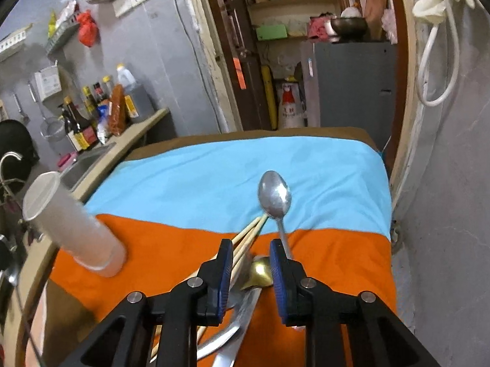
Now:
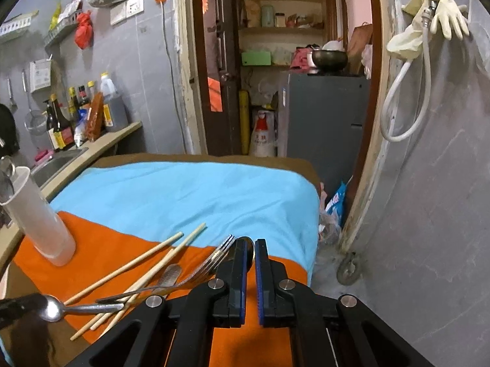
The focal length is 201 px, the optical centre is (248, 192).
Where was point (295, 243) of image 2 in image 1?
[379, 214]
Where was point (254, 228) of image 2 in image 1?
[339, 203]
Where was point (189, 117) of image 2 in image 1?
[220, 96]
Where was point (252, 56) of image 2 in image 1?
[267, 30]
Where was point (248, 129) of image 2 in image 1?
[274, 103]
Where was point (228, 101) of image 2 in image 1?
[251, 77]
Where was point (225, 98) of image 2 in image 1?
[247, 74]
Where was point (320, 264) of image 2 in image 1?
hidden
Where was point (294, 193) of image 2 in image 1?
[366, 162]
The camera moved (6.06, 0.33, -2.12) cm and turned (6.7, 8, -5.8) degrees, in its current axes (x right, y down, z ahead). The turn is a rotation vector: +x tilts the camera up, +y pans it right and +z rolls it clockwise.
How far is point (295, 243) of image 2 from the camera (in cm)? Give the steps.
Match in image 1: (379, 214)
Lens distortion: too large to triangulate
Depth ≈ 22.8 cm
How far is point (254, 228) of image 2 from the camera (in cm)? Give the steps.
Match in image 1: (339, 203)
Lens distortion: too large to triangulate
Depth ≈ 23.7 cm
